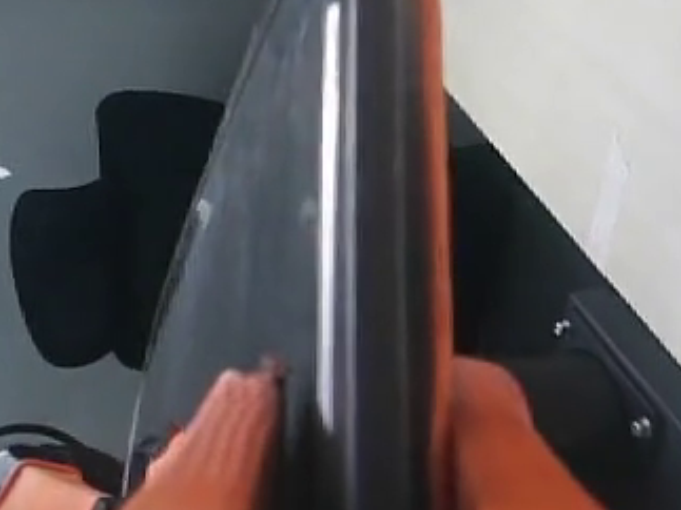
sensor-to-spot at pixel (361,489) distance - 8.8cm.
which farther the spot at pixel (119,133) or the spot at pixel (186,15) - The spot at pixel (186,15).
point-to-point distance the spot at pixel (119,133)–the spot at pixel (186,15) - 29.6cm.
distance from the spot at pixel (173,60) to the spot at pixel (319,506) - 152.0cm.
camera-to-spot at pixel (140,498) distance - 9.1cm.
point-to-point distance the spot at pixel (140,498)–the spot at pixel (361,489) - 1.9cm.
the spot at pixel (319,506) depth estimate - 9.2cm.
